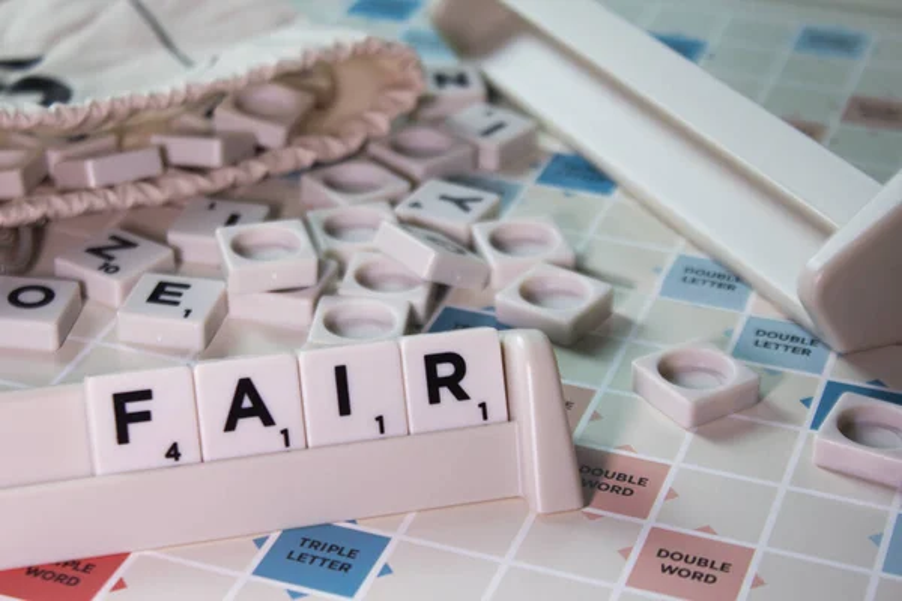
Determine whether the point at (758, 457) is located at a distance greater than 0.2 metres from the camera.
yes
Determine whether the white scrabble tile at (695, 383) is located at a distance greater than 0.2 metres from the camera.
yes
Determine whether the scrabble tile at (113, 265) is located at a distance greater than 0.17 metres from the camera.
yes
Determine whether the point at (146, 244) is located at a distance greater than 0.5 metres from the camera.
no
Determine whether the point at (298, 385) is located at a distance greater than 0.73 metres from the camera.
no
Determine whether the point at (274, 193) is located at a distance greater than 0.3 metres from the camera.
yes
